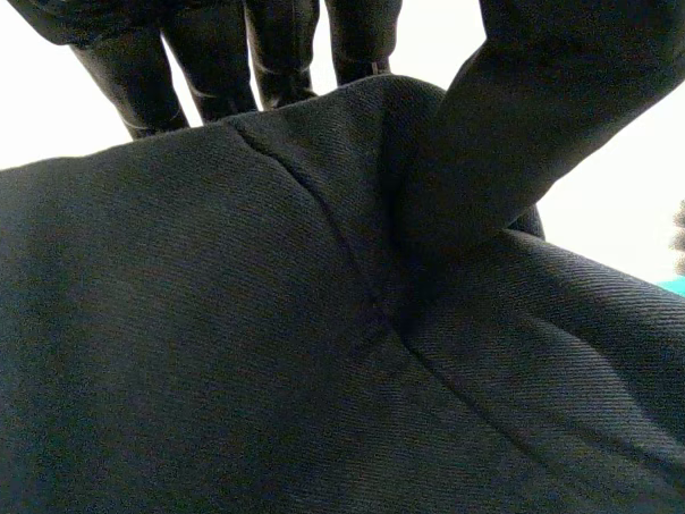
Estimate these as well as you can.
Q1. Can you tell how far the spot at <22, 45> is from the camera in inches?
A1. roughly 22.2 inches

Q2. Can you tell how far the spot at <76, 76> is from the camera in inches?
A2. roughly 23.3 inches

Q3. Can you tell how far the spot at <77, 116> is from the camera in inches?
A3. roughly 22.7 inches

Q4. Can you tell how far the spot at <89, 99> is from the camera in inches?
A4. roughly 23.3 inches

